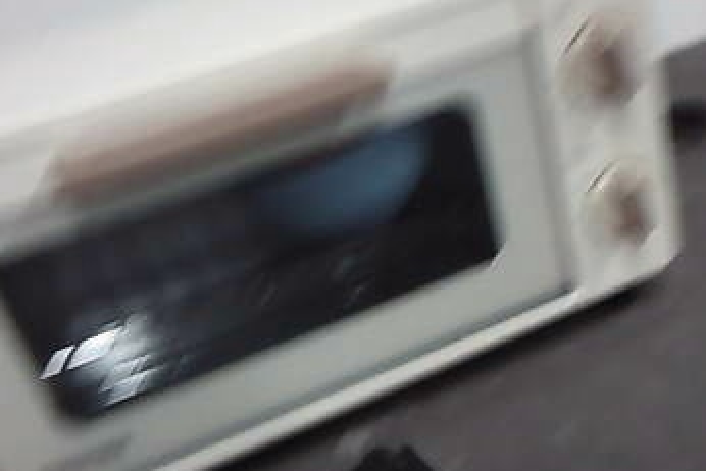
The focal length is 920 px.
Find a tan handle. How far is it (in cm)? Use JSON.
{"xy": [174, 145], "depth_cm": 35.7}
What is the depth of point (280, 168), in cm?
38.9
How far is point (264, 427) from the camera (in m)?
0.437
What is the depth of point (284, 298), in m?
0.421
